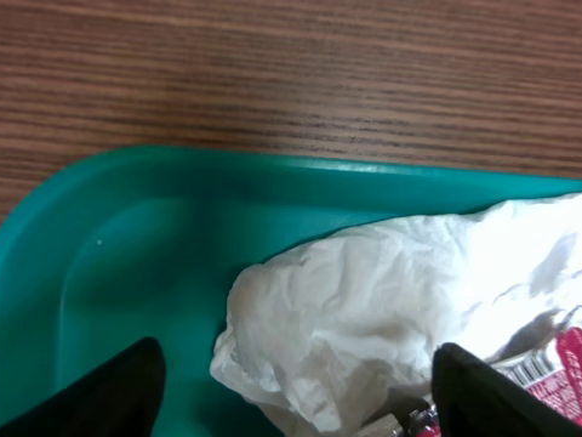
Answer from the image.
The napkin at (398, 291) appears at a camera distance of eleven centimetres.
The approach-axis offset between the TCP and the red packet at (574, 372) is two centimetres.
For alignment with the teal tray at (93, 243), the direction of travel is left.
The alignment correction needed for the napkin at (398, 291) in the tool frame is three centimetres to the right and one centimetre up.
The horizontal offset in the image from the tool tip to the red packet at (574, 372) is nine centimetres to the right.
